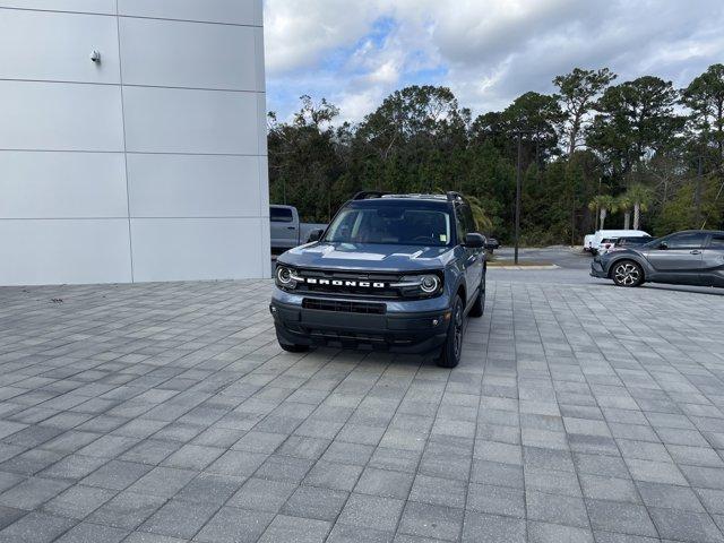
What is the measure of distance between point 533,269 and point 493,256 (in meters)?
7.42

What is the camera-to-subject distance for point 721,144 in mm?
43500

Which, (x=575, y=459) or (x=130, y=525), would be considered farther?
(x=575, y=459)

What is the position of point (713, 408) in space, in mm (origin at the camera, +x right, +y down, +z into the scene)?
(3065, 1199, 4445)

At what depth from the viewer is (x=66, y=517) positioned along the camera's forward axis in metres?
2.75

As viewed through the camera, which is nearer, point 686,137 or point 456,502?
point 456,502

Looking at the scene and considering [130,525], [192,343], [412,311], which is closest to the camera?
[130,525]

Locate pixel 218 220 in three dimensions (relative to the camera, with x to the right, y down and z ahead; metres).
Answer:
(-3.18, -1.14, 11.32)

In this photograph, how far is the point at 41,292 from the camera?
32.4 ft

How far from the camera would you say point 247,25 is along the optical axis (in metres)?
11.0

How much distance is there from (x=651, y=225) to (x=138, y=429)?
47.5 metres

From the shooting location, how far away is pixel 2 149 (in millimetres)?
10172

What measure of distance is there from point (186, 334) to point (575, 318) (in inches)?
238

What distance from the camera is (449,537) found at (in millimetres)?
2621

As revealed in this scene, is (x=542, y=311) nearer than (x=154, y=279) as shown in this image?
Yes

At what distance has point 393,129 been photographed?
161 feet

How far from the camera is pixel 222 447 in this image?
141 inches

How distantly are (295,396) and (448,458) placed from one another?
1.62 metres

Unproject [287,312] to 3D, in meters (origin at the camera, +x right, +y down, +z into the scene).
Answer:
(-0.73, 0.41, 5.05)

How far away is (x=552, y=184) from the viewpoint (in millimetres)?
45188

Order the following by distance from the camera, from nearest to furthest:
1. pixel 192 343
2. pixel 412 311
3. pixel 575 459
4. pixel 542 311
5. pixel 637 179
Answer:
pixel 575 459
pixel 412 311
pixel 192 343
pixel 542 311
pixel 637 179

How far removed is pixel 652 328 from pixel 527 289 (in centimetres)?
403

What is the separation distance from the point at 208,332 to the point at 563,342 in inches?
188
